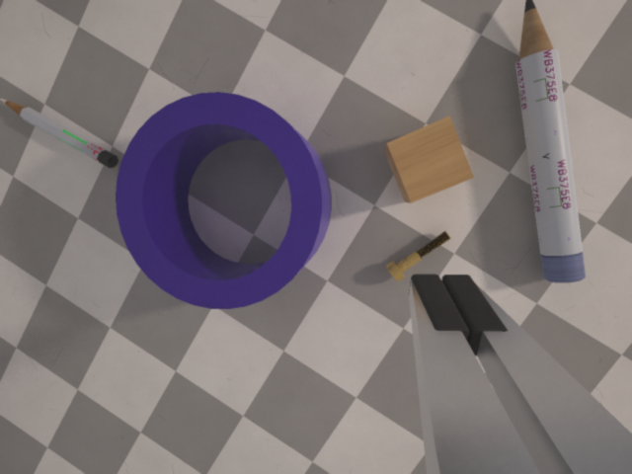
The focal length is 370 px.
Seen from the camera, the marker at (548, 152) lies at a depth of 0.185 m.
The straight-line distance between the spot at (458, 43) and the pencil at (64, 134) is 0.239 m.
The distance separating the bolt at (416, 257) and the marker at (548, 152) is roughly 0.084 m.
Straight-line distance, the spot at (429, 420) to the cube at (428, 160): 0.133 m.
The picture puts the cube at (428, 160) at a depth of 0.180 m.
